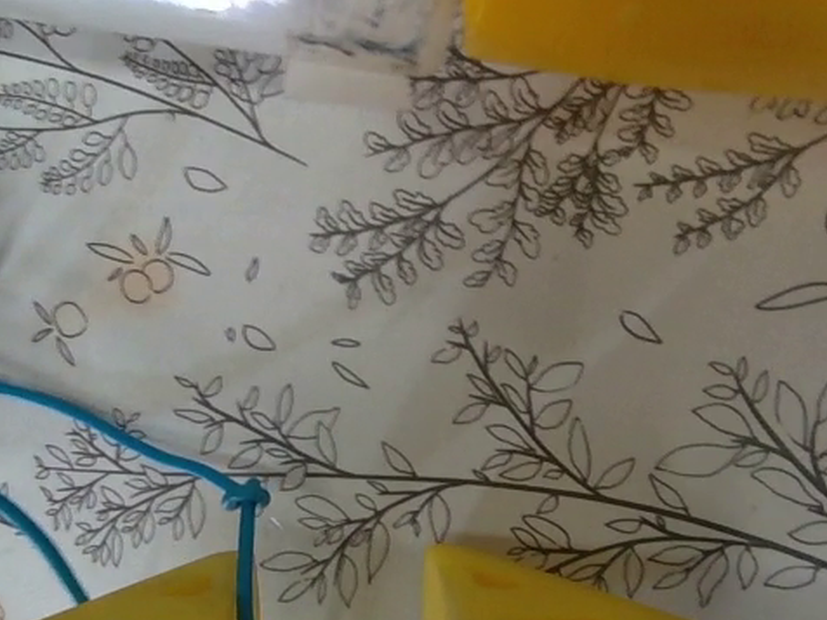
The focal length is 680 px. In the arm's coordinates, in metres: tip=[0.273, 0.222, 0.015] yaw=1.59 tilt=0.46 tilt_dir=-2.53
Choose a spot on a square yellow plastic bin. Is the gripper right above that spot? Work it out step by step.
Square yellow plastic bin: pixel (756, 0)
Spot straight below the gripper: (346, 571)
Gap right in the image ≈ 0.039 m
Gap up in the image ≈ 0.060 m
Image right, in the arm's axes = (cos(yaw), sin(yaw)) = (cos(1.59), sin(1.59)) = (-0.019, 1.000)
Image up, in the arm's axes = (-sin(yaw), cos(yaw)) = (-1.000, -0.019)
Move = gap right × image right + gap up × image up = 0.039 × (-0.019, 1.000) + 0.060 × (-1.000, -0.019) = (-0.061, 0.038) m
Goal = tip + move = (0.273, 0.222) + (-0.061, 0.038) = (0.212, 0.260) m
Length of the move = √((-0.061)² + 0.038²) = 0.072 m
Lined up (within 0.02 m)? 0.072 ≥ 0.02, so no
